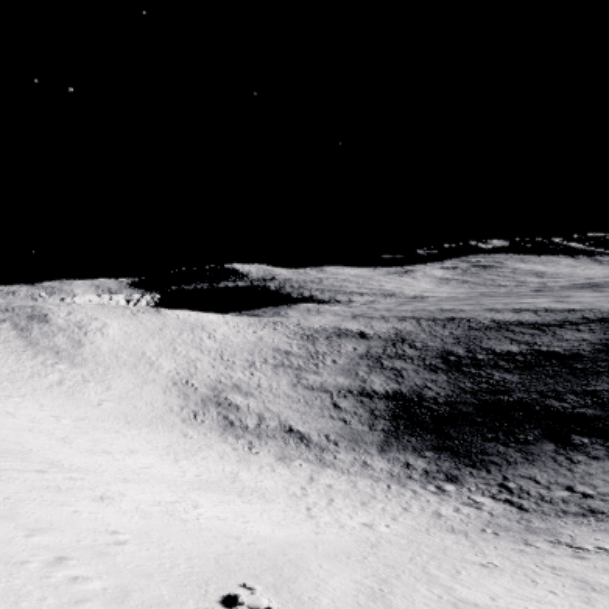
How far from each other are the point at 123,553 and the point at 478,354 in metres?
64.3

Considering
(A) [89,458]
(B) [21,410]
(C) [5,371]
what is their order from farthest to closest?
(C) [5,371]
(B) [21,410]
(A) [89,458]

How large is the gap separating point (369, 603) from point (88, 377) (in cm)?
4641

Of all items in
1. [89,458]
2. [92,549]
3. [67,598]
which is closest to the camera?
[67,598]

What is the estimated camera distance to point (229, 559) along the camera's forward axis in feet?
51.7

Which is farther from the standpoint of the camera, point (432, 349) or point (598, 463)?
point (432, 349)

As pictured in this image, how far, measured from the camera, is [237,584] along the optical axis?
13.7 meters

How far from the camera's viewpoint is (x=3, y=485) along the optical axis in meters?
16.9

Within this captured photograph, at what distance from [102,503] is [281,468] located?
24.8 meters

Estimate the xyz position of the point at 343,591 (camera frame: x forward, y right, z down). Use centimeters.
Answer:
(1504, 121, 825)

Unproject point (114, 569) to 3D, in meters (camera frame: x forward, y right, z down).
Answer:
(12.73, -4.41, 6.22)

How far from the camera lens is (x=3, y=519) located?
46.5 feet

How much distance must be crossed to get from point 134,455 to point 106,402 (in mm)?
16778

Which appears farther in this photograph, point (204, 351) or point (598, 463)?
point (204, 351)

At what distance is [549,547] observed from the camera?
24050 millimetres

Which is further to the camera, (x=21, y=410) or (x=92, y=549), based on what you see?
(x=21, y=410)

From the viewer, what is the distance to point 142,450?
123 feet

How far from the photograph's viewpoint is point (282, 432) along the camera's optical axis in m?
50.8

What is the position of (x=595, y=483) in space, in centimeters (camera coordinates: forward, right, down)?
(3282, 1961, 1200)

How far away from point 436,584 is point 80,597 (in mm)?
11817

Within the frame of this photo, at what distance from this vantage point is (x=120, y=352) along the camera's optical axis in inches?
2478

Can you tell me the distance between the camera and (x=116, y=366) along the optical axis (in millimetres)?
58918

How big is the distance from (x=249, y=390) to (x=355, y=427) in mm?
14243
